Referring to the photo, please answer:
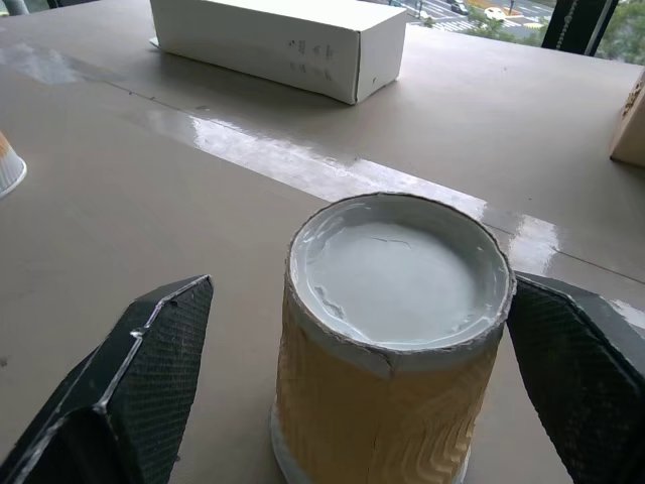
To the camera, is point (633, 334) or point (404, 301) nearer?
point (633, 334)

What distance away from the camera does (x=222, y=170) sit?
267mm

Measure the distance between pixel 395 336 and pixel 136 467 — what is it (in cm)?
5.1

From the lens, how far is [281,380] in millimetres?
109

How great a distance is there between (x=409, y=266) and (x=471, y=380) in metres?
0.029

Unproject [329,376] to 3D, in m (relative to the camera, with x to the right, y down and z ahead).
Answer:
(0.003, 0.029, 0.085)

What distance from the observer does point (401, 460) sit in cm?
9.2

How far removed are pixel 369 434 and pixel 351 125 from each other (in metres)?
0.271

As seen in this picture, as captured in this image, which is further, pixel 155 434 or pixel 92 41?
pixel 92 41

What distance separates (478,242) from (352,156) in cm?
20.4

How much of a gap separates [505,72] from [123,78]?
15.66 inches

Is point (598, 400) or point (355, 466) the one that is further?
point (355, 466)

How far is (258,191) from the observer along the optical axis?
251 mm

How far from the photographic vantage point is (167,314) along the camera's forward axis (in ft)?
0.249

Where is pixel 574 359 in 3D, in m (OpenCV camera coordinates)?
(0.046, 0.021, 0.069)

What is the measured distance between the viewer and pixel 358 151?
28.9 centimetres

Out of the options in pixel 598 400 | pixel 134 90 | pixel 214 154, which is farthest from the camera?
pixel 134 90

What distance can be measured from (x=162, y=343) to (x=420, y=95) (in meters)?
0.358

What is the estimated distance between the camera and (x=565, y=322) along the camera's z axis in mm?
72

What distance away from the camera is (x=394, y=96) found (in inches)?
14.42

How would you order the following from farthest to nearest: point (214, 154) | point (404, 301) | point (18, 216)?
1. point (214, 154)
2. point (18, 216)
3. point (404, 301)

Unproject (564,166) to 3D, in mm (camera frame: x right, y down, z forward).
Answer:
(173, -53, 273)

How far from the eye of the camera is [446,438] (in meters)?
0.094
